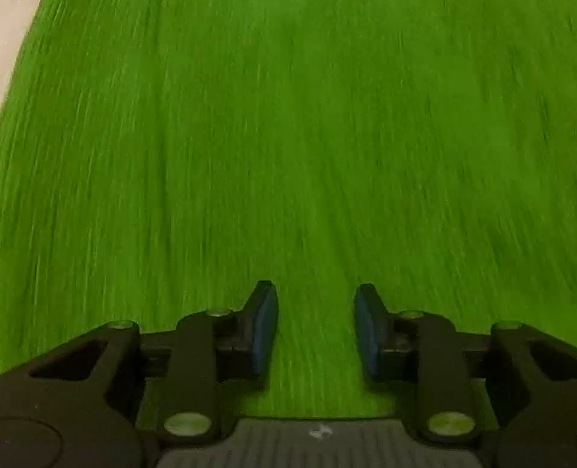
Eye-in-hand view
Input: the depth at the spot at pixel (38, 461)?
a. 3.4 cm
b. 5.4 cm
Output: b. 5.4 cm
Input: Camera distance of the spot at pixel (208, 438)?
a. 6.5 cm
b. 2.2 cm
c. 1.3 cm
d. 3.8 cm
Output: a. 6.5 cm
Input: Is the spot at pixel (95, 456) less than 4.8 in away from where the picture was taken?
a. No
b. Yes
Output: b. Yes
